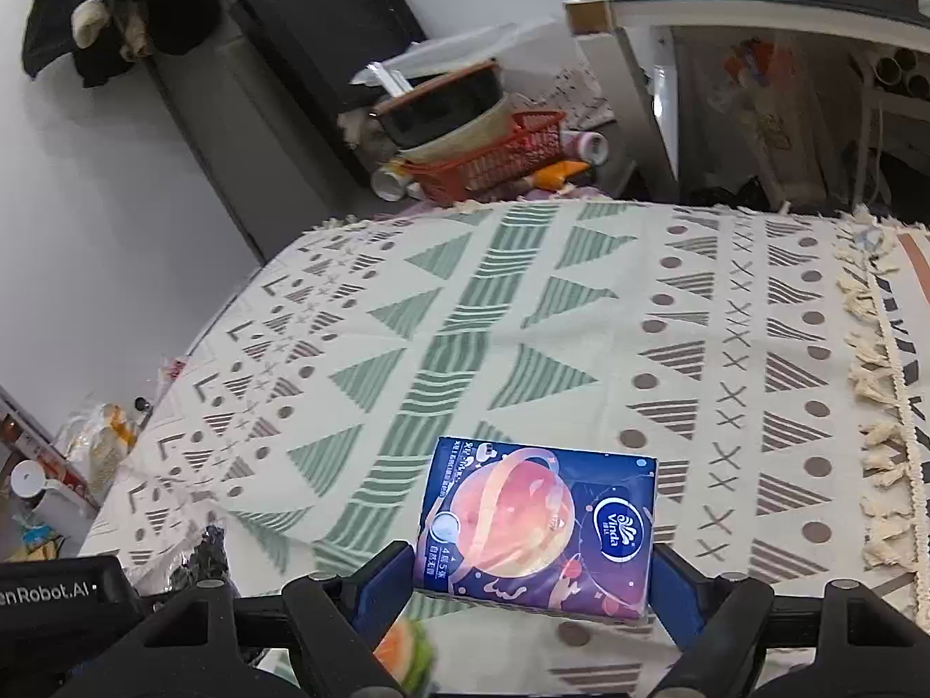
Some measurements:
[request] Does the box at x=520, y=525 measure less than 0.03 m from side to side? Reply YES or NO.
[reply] NO.
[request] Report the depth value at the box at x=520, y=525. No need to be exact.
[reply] Approx. 13 cm.
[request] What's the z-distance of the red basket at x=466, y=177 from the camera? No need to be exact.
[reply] Approx. 56 cm.
